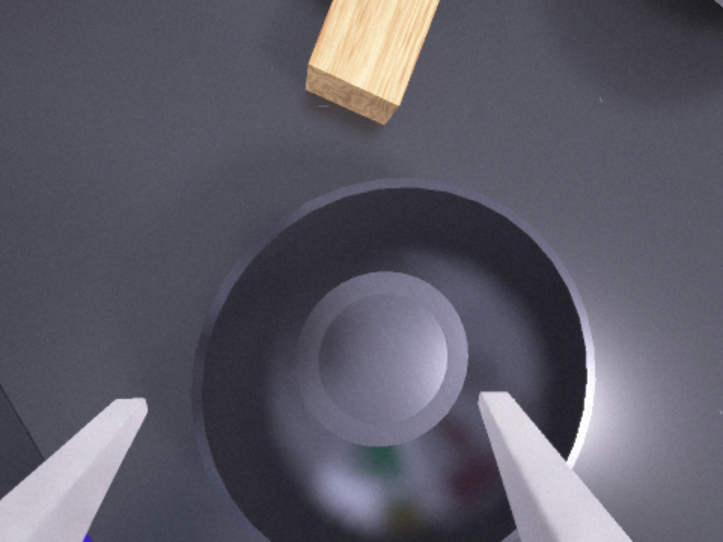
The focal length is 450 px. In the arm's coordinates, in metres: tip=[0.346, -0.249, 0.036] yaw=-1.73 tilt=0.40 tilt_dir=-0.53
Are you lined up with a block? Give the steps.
Block: pixel (369, 53)
Going straight down, the gripper lands at: (303, 342)
Offset right in the picture ≈ 0.023 m
Offset up in the picture ≈ 0.102 m
Picture right, in the arm's axes = (cos(yaw), sin(yaw)) = (cos(-1.73), sin(-1.73)) = (-0.159, -0.987)
Picture up, in the arm's axes = (-sin(yaw), cos(yaw)) = (0.987, -0.159)
Move = offset right × picture right + offset up × picture up = 0.023 × (-0.159, -0.987) + 0.102 × (0.987, -0.159) = (0.097, -0.039) m
Target = tip + move = (0.346, -0.249) + (0.097, -0.039) = (0.443, -0.288) m
Length of the move = √(0.097² + (-0.039)²) = 0.105 m
Lined up (within 0.02 m)? 0.105 ≥ 0.02, so no
